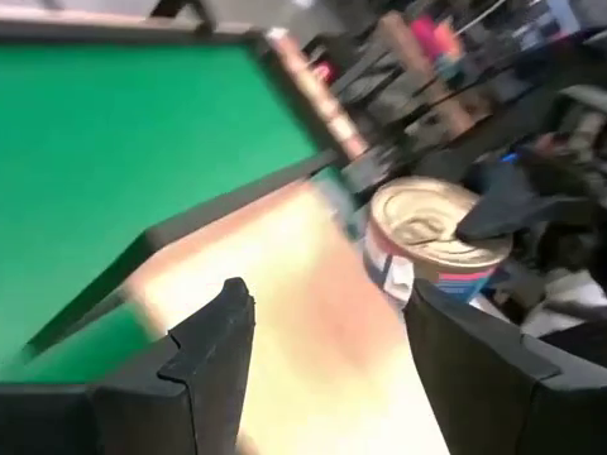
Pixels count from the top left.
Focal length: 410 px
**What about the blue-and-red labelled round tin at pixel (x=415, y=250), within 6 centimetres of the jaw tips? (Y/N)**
N

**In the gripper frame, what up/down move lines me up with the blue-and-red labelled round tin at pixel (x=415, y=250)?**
down 3.6 centimetres

